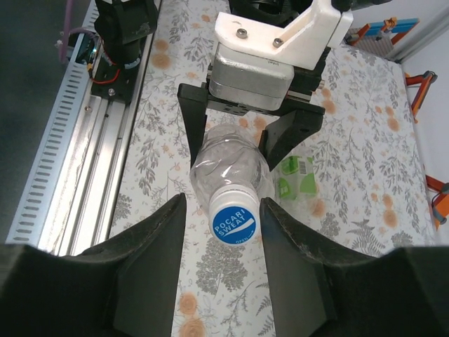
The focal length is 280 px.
**Question:** Would lining up on the green-labelled bottle @ (295, 184) mean heading right? Yes or no?
**Answer:** Yes.

**Question:** what's the forward distance to the green-labelled bottle @ (295, 184) from the fingertips along the tool axis
**Answer:** 22.1 cm.

